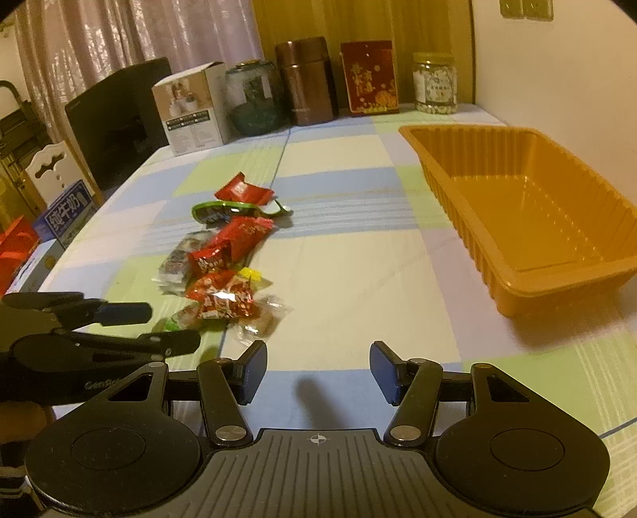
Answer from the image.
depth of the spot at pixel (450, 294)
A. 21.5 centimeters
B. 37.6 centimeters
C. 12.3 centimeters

A

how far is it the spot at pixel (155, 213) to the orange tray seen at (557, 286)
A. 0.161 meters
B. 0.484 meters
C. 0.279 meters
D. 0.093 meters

B

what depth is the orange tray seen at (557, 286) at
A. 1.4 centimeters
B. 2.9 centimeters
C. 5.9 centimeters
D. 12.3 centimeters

D

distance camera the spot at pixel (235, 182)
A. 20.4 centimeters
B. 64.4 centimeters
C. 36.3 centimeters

C

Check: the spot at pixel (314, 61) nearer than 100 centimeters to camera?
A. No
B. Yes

B

